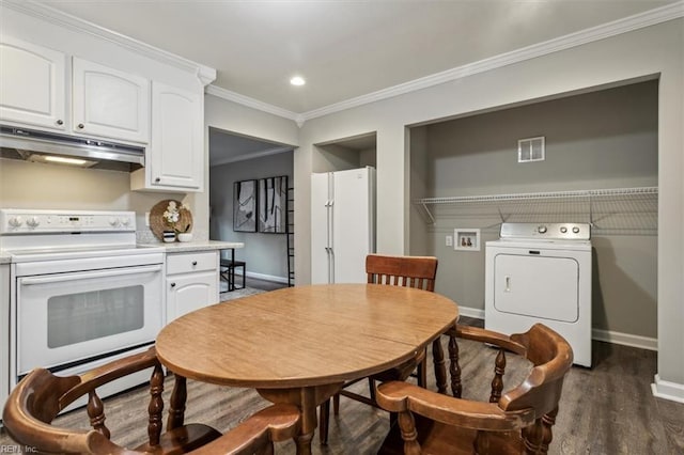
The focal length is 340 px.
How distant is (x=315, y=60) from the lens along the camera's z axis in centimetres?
286

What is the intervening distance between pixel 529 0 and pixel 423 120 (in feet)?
4.35

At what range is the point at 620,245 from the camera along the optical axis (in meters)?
3.10

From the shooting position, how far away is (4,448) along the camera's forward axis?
1.65 m

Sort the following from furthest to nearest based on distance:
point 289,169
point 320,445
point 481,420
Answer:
point 289,169, point 320,445, point 481,420

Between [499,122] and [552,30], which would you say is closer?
[552,30]

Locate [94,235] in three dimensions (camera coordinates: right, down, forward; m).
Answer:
(-1.81, 0.06, 2.52)

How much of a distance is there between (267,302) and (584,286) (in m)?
2.44

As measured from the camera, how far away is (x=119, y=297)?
7.47ft

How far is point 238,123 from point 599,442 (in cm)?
376

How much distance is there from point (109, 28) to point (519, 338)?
121 inches

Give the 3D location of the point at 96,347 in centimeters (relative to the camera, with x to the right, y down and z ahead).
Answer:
(-154, 76, 216)

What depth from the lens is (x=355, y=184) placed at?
3.74 meters

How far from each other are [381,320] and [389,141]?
8.53ft

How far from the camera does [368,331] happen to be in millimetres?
1166

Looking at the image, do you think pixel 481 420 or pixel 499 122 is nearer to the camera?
pixel 481 420

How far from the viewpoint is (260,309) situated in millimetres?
1440

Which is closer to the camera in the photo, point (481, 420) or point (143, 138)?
point (481, 420)

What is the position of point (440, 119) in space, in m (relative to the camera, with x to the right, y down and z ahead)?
(0.93, -1.02, 3.24)

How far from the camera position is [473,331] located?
4.57 ft

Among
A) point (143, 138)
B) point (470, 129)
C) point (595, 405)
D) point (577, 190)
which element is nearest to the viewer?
point (595, 405)

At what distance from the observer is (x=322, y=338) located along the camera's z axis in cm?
111

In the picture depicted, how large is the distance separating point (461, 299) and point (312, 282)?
5.80ft
